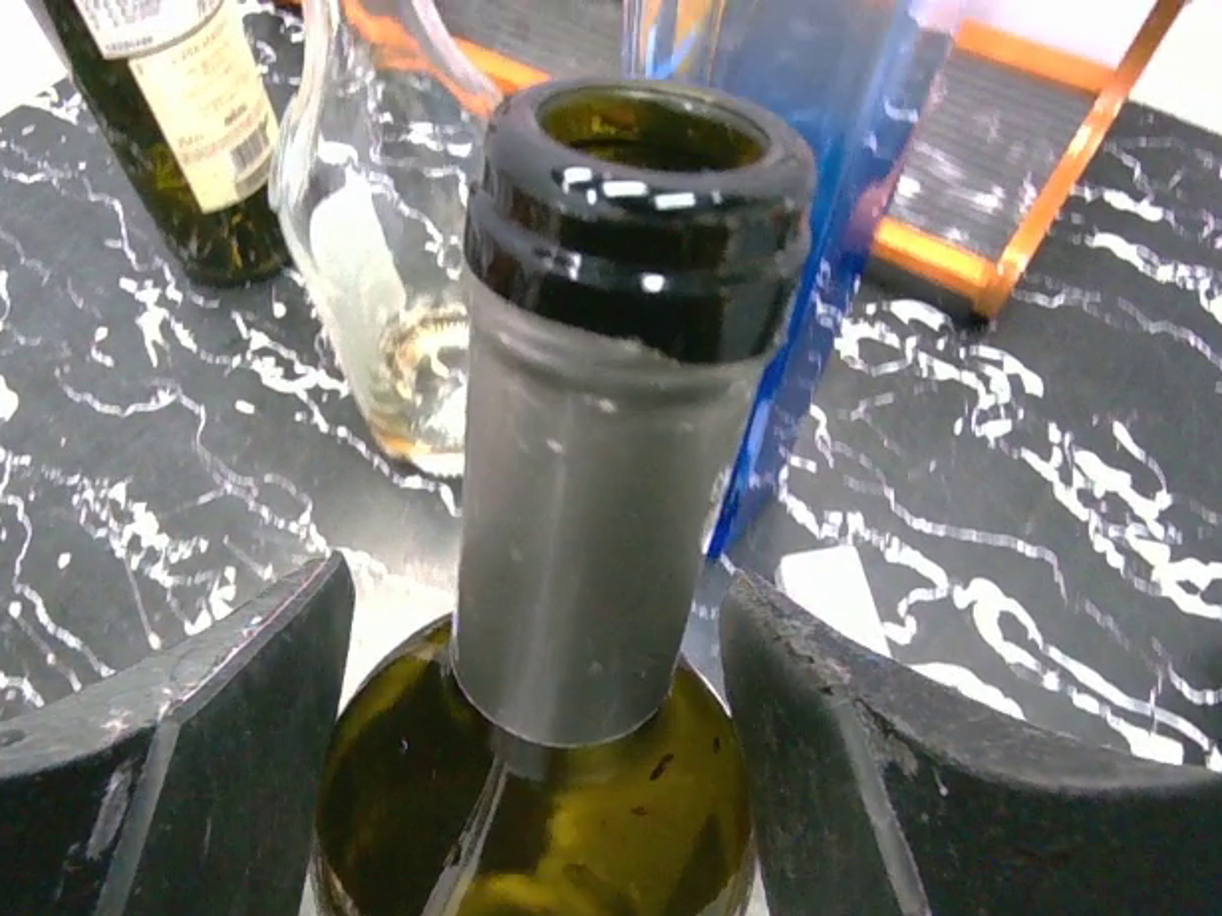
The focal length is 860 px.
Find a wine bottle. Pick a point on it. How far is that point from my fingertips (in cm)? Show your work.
Where the fingertips would meet: pixel (533, 587), depth ≈ 14.9 cm
Wine bottle: pixel (155, 54), depth ≈ 33.1 cm
Forward = object depth - fingertip depth = 33.1 - 14.9 = 18.2 cm
Right of the fingertips ≈ -15.0 cm
Down from the fingertips ≈ -18.5 cm
Distance = √(forward² + right² + down²) = √(18.2² + (-15.0)² + (-18.5)²) = 30.0 cm
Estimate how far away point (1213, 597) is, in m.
0.342
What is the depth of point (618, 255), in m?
0.066
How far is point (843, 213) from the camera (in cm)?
20.3
